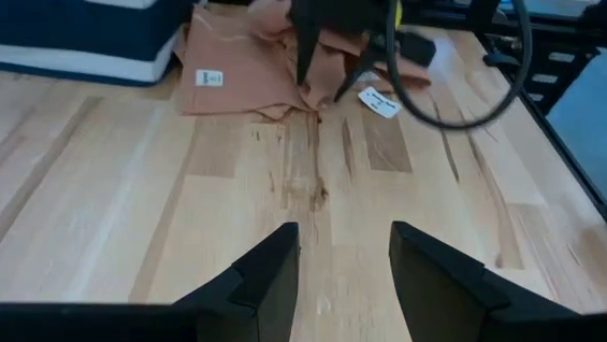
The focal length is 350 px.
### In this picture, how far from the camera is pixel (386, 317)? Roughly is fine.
10 in

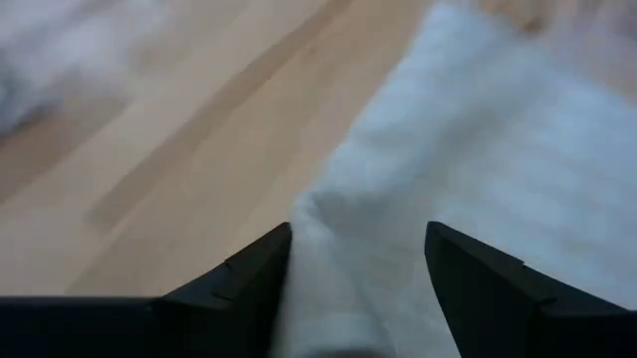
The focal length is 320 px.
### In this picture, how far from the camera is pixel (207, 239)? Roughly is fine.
6 in

